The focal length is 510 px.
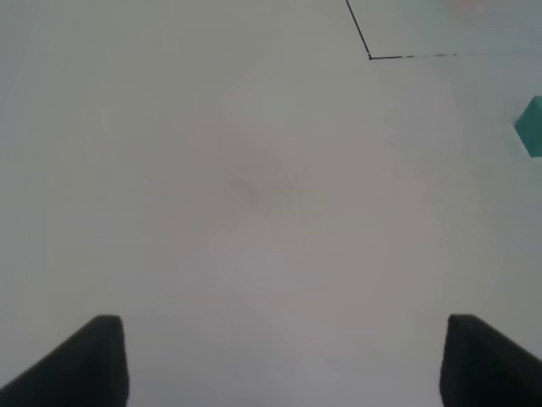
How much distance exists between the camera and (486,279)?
392 millimetres

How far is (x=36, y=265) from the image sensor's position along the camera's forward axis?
1.197 ft

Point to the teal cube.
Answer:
(531, 126)

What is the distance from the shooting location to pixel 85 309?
350mm

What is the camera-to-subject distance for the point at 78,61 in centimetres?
48.4

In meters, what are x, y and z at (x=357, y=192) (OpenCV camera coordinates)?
(0.068, -0.012, 0.427)

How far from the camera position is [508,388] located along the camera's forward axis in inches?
3.71

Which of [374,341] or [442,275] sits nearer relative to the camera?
[374,341]

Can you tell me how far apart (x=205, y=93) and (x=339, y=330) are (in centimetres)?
24.9

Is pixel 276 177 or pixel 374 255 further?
pixel 276 177

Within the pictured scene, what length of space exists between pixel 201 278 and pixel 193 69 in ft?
0.725

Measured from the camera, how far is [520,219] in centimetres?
42.6

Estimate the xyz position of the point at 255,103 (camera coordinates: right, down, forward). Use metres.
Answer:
(-0.019, -0.096, 0.475)

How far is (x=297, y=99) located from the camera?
482mm

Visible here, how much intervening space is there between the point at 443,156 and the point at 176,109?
0.241 m

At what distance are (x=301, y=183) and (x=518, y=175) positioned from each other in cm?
19.3

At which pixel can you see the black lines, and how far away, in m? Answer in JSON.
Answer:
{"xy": [370, 57], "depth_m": 0.525}

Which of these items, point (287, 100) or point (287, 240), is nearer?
point (287, 240)

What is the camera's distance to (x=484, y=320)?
1.221 feet
